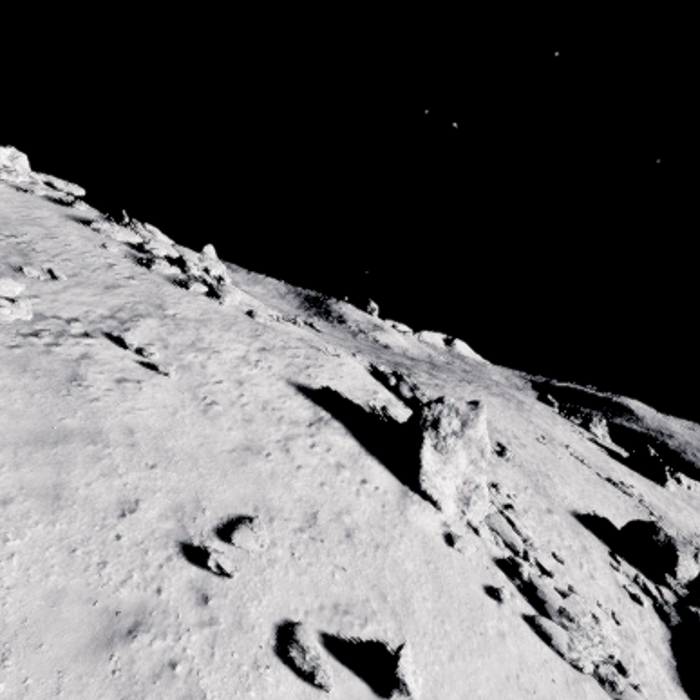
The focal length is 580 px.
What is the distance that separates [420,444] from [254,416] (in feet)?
17.6

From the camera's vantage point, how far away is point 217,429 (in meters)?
14.0

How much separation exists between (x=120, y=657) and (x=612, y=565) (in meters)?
20.9

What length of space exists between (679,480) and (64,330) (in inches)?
2927

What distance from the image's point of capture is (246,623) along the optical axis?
29.8 feet

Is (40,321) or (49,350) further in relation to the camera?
(40,321)

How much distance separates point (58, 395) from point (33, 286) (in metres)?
5.64

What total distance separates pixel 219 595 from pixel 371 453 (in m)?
8.90

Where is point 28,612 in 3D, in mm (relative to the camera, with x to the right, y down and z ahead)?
(-3909, 3146, 7284)

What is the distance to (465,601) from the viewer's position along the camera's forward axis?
1361 cm

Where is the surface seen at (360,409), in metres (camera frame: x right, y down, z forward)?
(0.35, 2.00, 20.27)

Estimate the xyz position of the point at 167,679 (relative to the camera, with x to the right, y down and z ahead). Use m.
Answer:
(-2.26, 4.01, 7.49)

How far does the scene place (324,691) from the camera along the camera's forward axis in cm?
878

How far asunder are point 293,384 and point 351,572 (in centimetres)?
805

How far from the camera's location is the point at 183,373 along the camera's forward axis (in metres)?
15.8

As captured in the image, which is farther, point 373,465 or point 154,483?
point 373,465

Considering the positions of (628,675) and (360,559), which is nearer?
(360,559)

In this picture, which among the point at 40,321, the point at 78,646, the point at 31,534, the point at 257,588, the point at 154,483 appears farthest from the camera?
the point at 40,321

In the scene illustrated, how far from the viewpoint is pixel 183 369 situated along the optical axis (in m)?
16.0

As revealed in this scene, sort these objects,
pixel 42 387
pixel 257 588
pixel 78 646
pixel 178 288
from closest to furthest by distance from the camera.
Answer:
pixel 78 646 < pixel 257 588 < pixel 42 387 < pixel 178 288

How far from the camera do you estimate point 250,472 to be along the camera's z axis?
42.6 feet

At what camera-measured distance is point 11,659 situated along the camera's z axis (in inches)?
263

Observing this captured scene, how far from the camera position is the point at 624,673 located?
50.6ft
